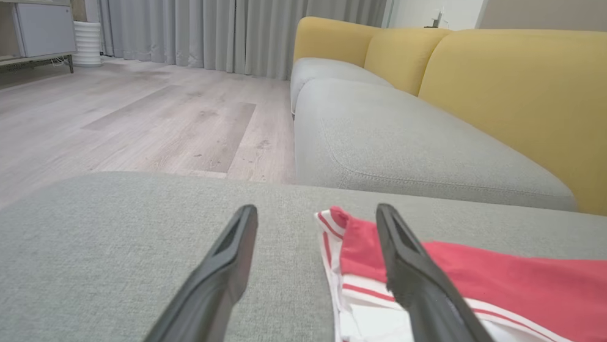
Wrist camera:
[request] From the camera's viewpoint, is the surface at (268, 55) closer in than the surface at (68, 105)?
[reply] No
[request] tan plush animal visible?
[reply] No
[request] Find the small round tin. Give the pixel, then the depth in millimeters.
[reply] No small round tin visible
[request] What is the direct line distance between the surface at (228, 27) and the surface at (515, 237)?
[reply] About 3470 mm
